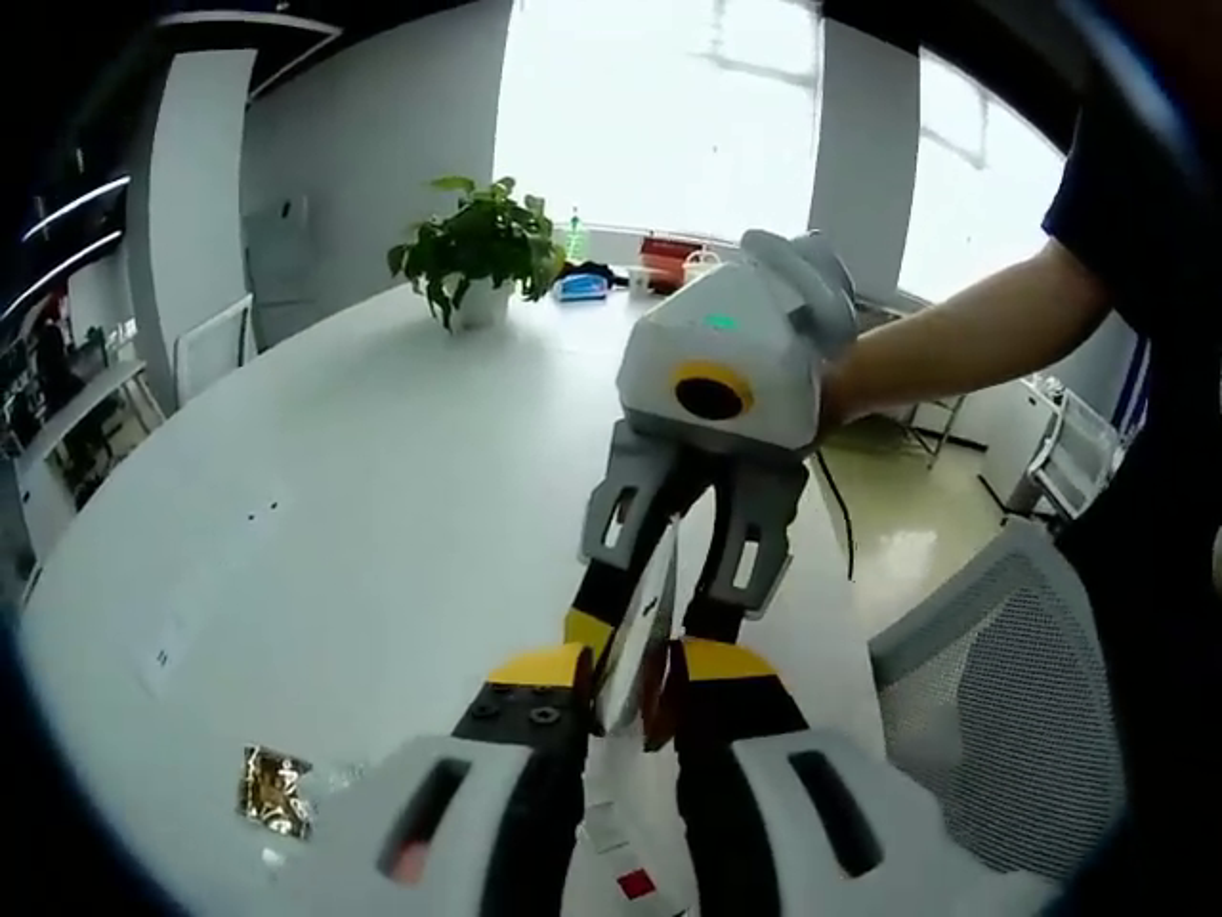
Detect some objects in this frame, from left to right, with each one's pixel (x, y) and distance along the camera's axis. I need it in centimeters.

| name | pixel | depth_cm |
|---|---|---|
| green potted plant | [468, 262] | 66.6 |
| green plastic bottle | [577, 235] | 144.1 |
| blue packet | [585, 285] | 105.7 |
| white cup | [638, 276] | 115.6 |

